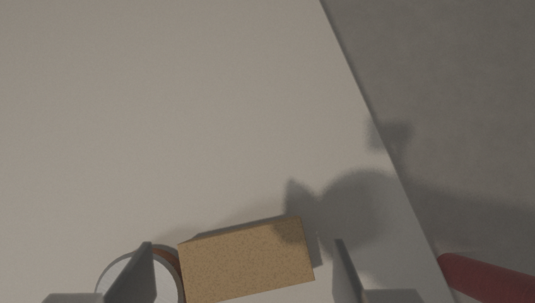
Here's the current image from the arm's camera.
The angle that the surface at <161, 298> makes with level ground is 0 deg.
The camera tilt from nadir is 9 deg.
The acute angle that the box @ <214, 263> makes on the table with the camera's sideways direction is 12 deg.
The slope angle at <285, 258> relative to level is 0 deg.
